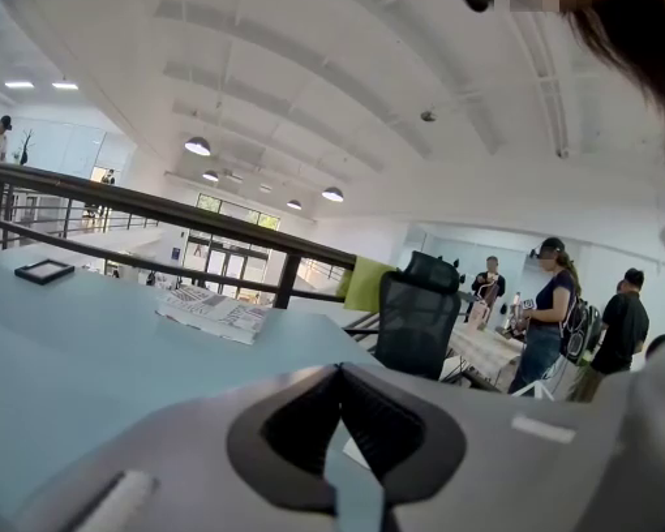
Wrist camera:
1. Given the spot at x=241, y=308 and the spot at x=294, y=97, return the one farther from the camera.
the spot at x=294, y=97
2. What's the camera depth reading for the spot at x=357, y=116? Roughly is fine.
10 feet
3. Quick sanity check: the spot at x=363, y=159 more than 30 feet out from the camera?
no
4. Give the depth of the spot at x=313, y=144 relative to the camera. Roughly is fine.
14 feet
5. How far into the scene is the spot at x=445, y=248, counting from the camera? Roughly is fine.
15 feet
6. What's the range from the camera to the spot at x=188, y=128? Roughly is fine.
12 feet
